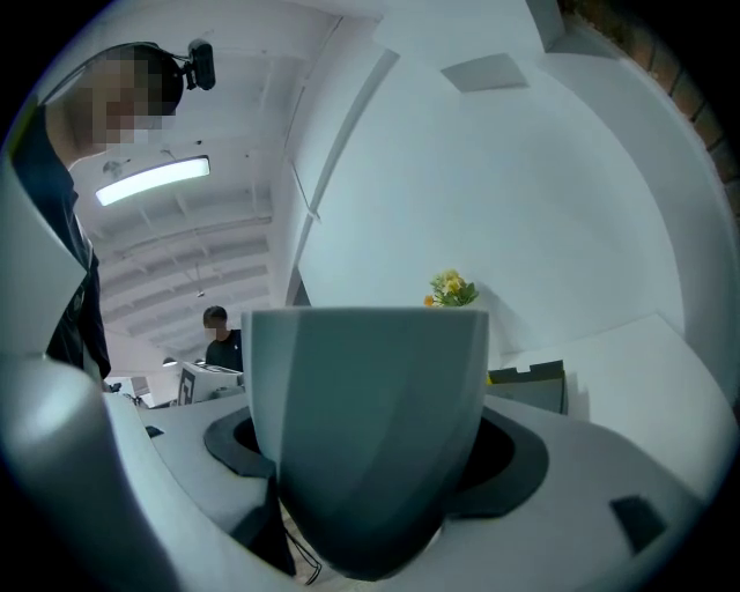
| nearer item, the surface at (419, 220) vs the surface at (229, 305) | The surface at (419, 220) |
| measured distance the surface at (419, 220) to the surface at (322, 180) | 3 feet |
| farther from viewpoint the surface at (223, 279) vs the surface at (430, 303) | The surface at (223, 279) |
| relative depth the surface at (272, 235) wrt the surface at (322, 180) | 6 feet |
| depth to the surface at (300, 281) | 9 feet |
